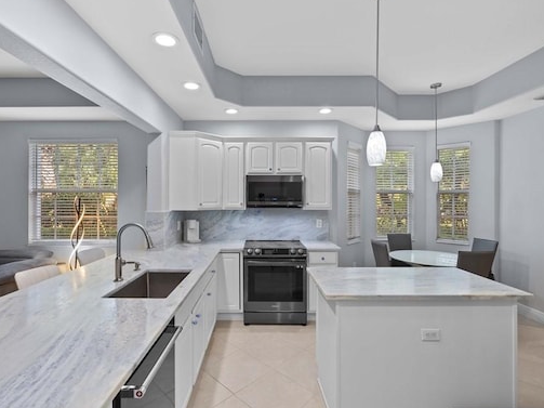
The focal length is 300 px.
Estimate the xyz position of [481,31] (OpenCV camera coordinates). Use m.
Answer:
(1.87, -1.54, 2.79)

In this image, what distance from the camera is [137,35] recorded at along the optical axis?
1938 mm

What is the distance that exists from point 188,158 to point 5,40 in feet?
8.43

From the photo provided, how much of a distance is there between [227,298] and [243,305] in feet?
0.72

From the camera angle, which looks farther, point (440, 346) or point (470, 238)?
point (470, 238)

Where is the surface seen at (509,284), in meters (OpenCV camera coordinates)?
(3.23, 1.09, 4.34)

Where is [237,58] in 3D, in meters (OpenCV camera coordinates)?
(-0.38, -1.57, 3.23)

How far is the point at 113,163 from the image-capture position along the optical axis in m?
4.36

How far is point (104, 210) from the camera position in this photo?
14.4 ft

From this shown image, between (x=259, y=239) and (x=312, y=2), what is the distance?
2967 millimetres

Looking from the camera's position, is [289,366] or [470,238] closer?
[289,366]

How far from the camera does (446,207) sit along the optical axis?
16.3 ft

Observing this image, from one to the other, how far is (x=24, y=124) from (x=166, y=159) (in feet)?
8.09

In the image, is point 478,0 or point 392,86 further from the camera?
point 392,86

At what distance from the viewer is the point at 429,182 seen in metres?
5.07

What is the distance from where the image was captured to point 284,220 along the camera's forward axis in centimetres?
445

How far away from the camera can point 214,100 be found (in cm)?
341

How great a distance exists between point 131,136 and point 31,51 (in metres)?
3.12

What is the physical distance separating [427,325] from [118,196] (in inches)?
162

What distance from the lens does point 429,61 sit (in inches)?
132

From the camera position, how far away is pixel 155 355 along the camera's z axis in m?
1.32

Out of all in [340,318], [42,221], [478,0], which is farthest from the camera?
[42,221]

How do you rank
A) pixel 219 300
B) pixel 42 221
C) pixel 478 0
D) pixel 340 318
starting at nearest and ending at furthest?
pixel 340 318, pixel 478 0, pixel 219 300, pixel 42 221
